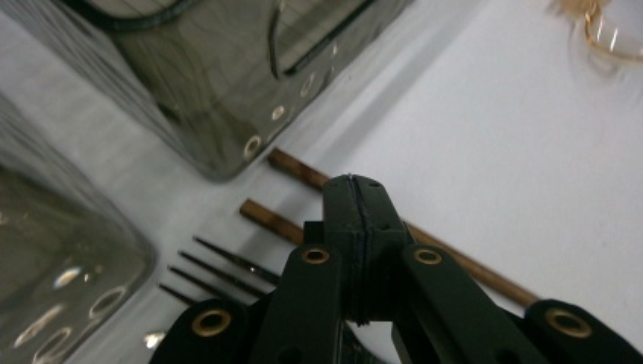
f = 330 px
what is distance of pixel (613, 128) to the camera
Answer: ~15.4 cm
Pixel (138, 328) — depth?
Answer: ~10.9 cm
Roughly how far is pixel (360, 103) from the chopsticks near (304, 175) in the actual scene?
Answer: ~4.3 cm
